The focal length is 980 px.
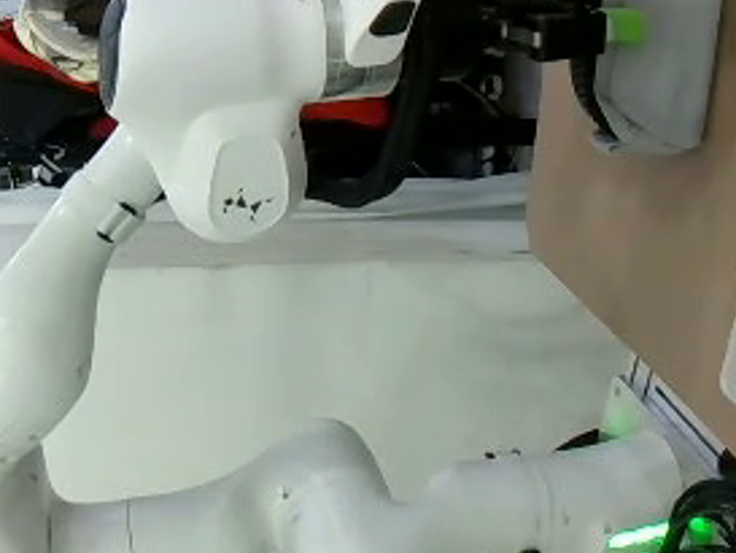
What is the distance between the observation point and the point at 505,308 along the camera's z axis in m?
2.041

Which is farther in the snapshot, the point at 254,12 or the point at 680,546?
the point at 680,546

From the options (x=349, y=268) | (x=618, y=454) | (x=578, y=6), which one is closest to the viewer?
(x=578, y=6)

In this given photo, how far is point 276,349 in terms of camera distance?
1.930 meters

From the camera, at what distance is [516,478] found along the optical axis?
903 mm

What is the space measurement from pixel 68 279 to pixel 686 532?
605 mm

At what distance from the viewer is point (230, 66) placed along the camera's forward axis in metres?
0.549

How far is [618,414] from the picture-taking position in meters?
1.052

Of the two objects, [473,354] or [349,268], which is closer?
[349,268]

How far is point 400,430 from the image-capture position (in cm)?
206.6

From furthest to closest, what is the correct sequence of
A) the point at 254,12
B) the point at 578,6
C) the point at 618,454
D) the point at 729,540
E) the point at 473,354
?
the point at 473,354 > the point at 618,454 > the point at 729,540 > the point at 578,6 > the point at 254,12

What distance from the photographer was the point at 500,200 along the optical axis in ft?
7.724

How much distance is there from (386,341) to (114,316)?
550mm

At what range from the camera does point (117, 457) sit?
75.63 inches

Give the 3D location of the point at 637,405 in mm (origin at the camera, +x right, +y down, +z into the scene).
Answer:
(290, 135, 1017)

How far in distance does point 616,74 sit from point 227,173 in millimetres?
290

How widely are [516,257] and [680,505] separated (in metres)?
1.182

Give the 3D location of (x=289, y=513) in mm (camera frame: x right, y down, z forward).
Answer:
(-65, 207, 837)

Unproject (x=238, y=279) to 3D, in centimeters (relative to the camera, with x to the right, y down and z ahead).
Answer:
(-24.6, 0.5, 186.0)

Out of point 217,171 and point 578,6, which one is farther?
point 578,6

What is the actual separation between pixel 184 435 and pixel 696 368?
4.610ft

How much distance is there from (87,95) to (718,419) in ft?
5.025

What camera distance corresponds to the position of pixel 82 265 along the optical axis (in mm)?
622
